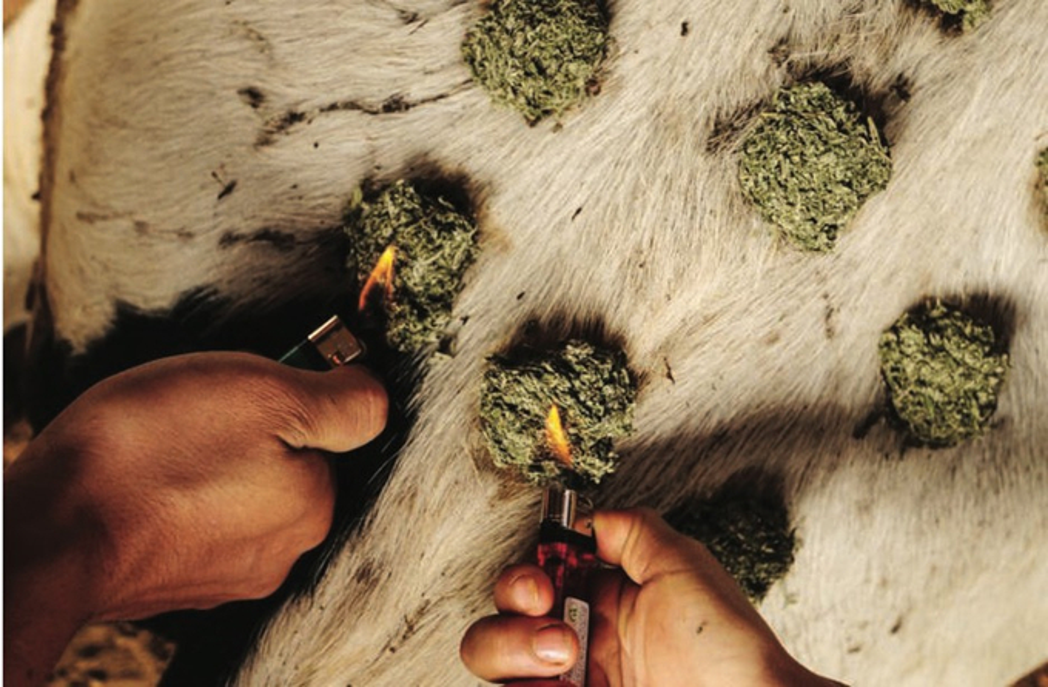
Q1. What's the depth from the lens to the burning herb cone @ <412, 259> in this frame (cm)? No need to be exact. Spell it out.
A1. forty-four centimetres

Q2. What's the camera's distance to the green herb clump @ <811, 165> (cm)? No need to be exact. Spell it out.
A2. forty-four centimetres

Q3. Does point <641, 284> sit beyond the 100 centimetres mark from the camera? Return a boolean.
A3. false

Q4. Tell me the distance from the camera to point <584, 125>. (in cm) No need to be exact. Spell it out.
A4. forty-six centimetres

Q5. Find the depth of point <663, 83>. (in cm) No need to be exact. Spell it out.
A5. forty-five centimetres

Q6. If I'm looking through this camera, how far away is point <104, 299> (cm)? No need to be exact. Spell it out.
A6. forty-seven centimetres

